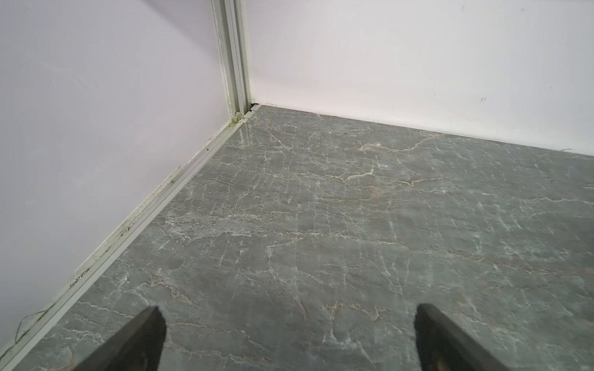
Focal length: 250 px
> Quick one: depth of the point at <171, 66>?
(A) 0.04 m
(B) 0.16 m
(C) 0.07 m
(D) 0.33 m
D
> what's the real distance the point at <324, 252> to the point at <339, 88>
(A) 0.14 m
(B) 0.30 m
B
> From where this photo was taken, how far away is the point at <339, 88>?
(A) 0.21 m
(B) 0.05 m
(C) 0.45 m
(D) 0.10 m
C
